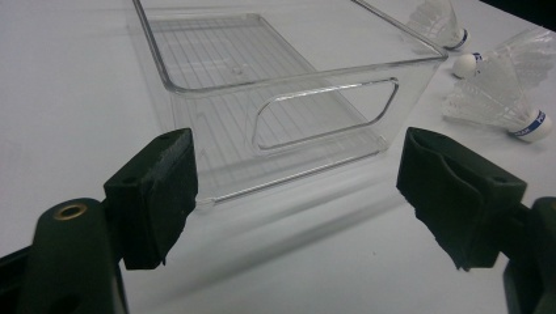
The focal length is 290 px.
The depth of the spot at [539, 170] is 22.8 cm.
The spot at [66, 28] lies at roughly 27.4 cm from the camera.
The z-distance from the camera to the spot at [102, 138] is 18.4 cm.
The camera's distance to the spot at [542, 43] comes out to 28.6 cm.
The spot at [346, 58] and the spot at [542, 43] sit about 19.2 cm from each other.
